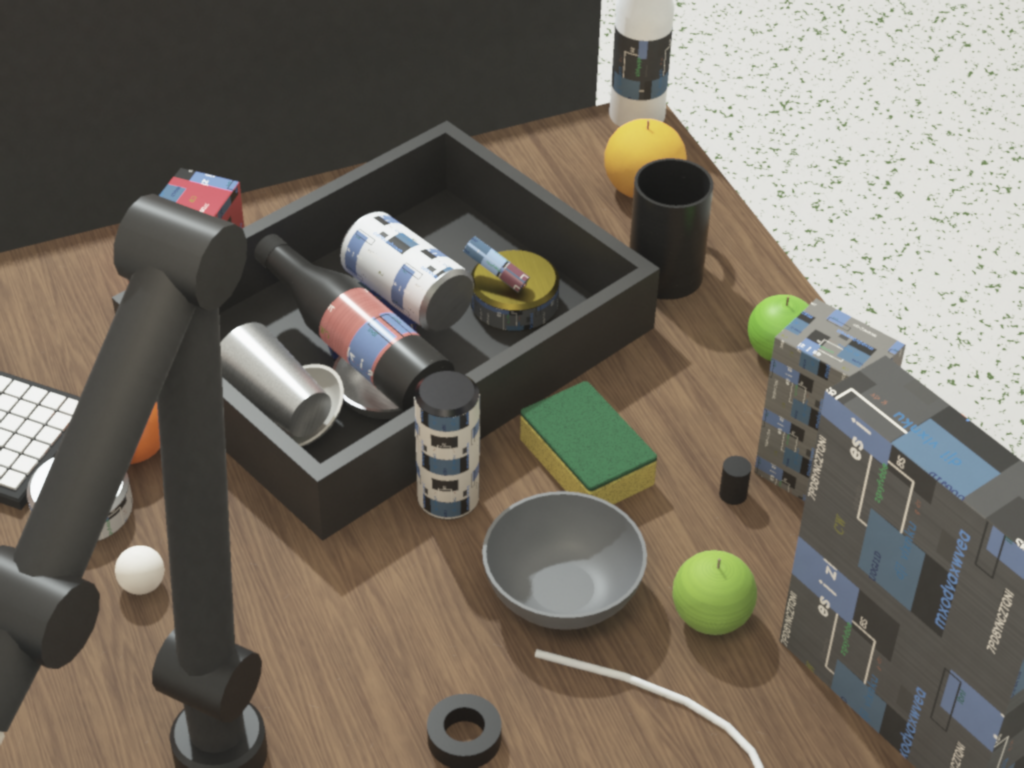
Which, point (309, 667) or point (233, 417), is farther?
point (233, 417)

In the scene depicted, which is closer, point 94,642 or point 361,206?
point 94,642

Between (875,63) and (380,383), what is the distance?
2025mm

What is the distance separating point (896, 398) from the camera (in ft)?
4.350

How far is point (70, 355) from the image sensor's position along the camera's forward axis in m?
1.760

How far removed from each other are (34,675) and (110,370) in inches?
7.18

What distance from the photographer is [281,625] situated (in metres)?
1.539

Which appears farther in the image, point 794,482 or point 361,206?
point 361,206

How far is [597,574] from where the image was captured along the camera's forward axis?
1.576 metres

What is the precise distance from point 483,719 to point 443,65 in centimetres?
92.6

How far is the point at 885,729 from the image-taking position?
57.52 inches

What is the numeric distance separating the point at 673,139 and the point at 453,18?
1.148 ft

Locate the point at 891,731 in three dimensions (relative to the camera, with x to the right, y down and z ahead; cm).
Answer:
(29.2, 26.8, 145.5)

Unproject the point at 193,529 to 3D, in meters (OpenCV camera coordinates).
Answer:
(-0.211, 0.096, 1.253)

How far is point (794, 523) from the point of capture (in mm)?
1625

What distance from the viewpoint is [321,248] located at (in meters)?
1.851

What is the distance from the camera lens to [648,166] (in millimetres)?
1791
